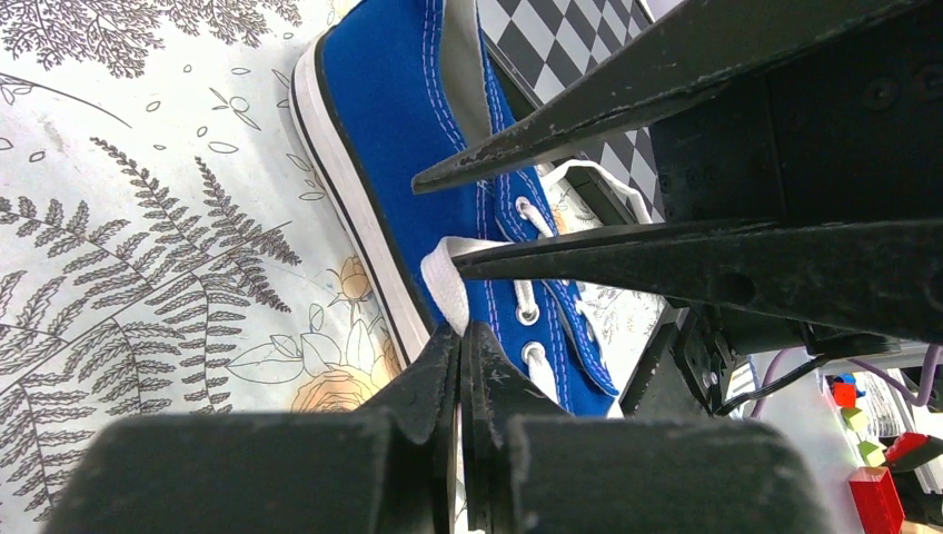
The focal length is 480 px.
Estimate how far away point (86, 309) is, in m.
0.131
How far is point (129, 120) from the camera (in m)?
0.152
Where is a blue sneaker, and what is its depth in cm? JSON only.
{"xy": [397, 99], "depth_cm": 17.0}
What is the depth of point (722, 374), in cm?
40.6
